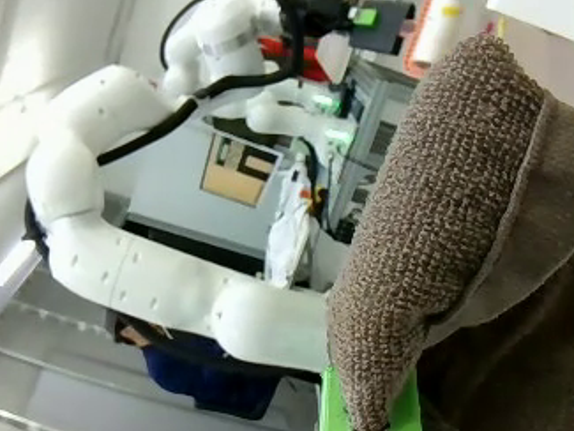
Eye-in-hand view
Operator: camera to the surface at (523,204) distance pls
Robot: 0.108 metres
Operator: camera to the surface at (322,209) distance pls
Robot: 2.427 metres
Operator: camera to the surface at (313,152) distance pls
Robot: 2.462 metres
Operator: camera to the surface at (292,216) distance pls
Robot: 2.579 metres
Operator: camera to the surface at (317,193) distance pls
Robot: 2.427 metres
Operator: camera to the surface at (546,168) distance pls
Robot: 0.107 metres
